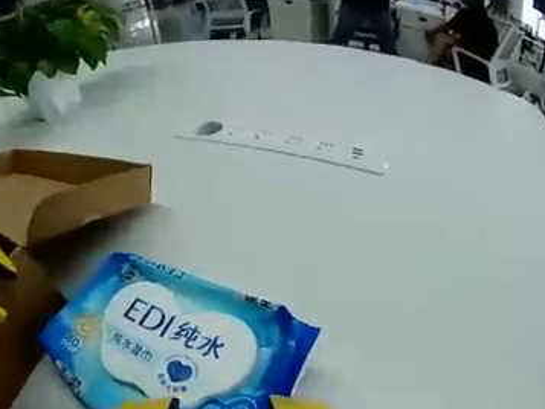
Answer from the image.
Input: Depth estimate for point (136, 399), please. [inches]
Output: 6.0 inches
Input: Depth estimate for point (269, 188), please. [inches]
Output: 13.9 inches
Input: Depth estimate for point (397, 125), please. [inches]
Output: 18.3 inches
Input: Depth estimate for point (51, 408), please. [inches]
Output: 6.5 inches
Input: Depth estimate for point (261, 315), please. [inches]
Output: 7.6 inches
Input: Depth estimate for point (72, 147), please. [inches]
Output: 18.7 inches
